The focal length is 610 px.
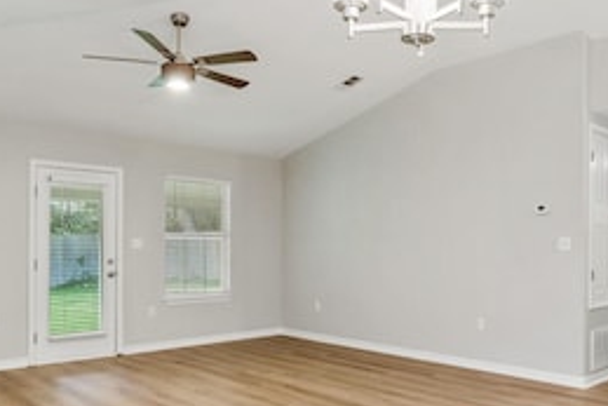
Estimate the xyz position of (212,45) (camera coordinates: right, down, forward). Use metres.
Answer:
(-0.71, -1.29, 5.26)

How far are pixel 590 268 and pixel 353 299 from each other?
305 cm

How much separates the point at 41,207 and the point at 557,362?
529 cm

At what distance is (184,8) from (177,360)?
146 inches

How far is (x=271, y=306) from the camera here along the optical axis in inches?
329

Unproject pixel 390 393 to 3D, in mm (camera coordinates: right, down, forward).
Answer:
(756, 1606, 4953)

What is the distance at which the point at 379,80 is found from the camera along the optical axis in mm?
6441

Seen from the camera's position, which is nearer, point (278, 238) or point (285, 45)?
point (285, 45)

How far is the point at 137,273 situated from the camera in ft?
23.4

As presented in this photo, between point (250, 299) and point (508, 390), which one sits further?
point (250, 299)

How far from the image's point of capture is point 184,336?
747 cm

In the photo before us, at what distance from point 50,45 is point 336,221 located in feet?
12.3

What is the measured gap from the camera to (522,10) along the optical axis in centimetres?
481

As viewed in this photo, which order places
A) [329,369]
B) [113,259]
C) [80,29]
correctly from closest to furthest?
[80,29]
[329,369]
[113,259]

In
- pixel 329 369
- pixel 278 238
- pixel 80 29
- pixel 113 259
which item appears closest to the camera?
pixel 80 29

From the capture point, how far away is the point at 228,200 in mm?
8008

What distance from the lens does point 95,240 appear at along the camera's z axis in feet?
22.9

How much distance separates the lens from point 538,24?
16.5 ft

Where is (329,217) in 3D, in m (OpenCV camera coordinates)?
(0.38, 0.20, 7.71)

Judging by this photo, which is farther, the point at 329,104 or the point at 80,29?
the point at 329,104

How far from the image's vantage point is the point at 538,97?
5.37 m

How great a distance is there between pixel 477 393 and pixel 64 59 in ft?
14.5

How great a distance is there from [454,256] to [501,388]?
4.97 ft
